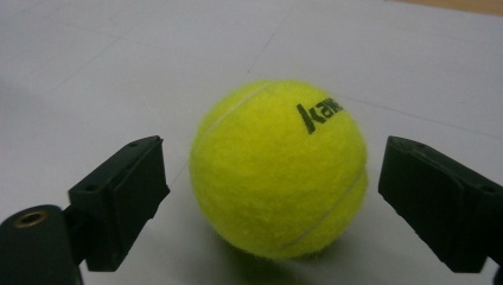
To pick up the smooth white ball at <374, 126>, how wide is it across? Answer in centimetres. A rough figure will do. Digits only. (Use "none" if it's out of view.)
none
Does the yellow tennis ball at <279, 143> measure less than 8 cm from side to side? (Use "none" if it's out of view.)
Yes
